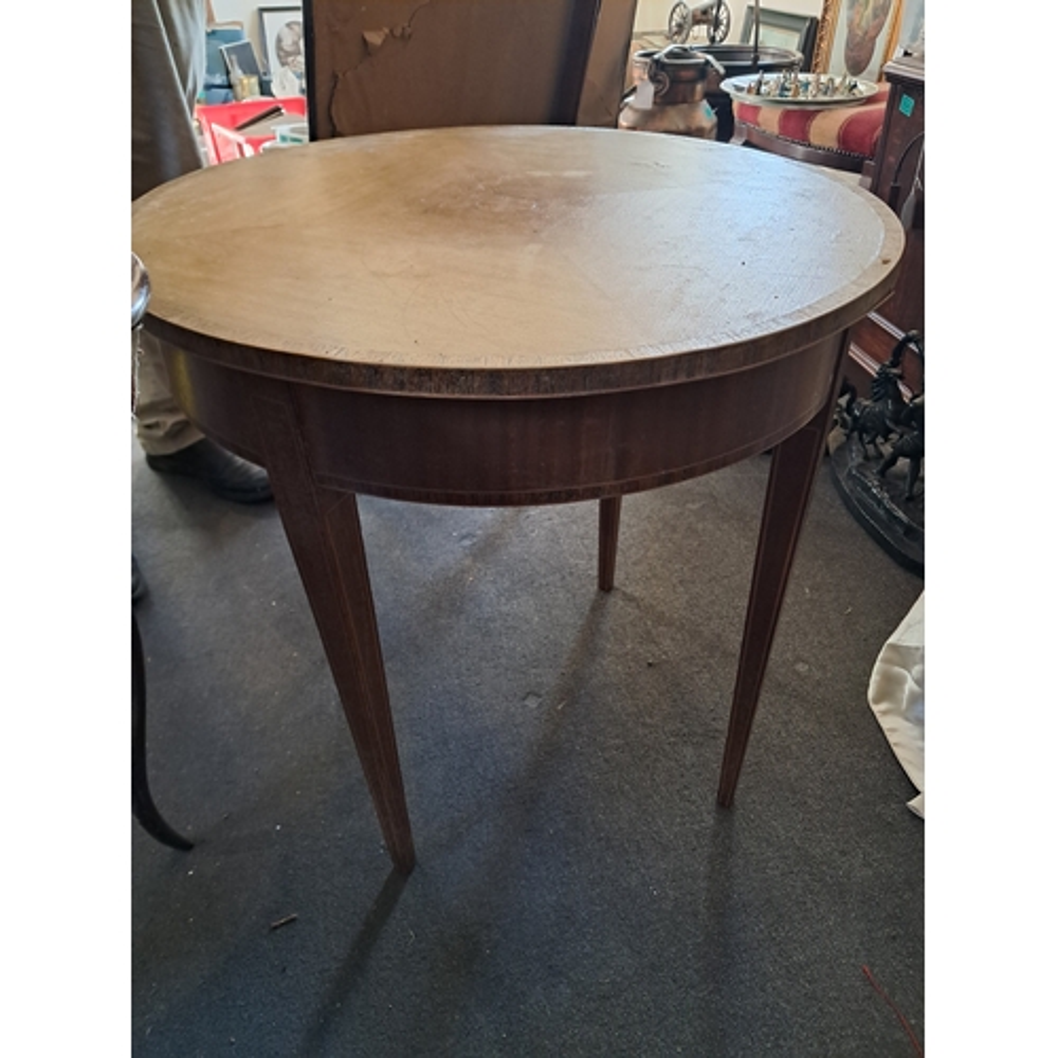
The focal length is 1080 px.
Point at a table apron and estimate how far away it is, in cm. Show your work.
Location: (515, 428)
Opposite edges: (210, 434), (819, 409)
Size in the image = sqrt((819 - 210)^2 + (434 - 409)^2) = 610 px
Physical size: about 52.9 cm
Depth = focal length * physical size / size in the image = 1080 * 52.9 / 610 = 93.7 cm
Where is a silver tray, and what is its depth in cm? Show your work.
Location: (803, 98)
Opposite edges: (720, 85), (874, 94)
Size in the image = sqrt((874 - 720)^2 + (94 - 85)^2) = 154 px
Physical size: about 28.5 cm
Depth = focal length * physical size / size in the image = 1080 * 28.5 / 154 = 199.9 cm
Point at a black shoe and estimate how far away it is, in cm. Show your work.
Location: (216, 470)
Opposite edges: (149, 455), (269, 489)
Size in the image = sqrt((269 - 149)^2 + (489 - 455)^2) = 125 px
Physical size: about 22.1 cm
Depth = focal length * physical size / size in the image = 1080 * 22.1 / 125 = 190.9 cm
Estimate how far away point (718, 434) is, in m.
0.95
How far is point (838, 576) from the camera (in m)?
1.69
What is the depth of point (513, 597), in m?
1.67
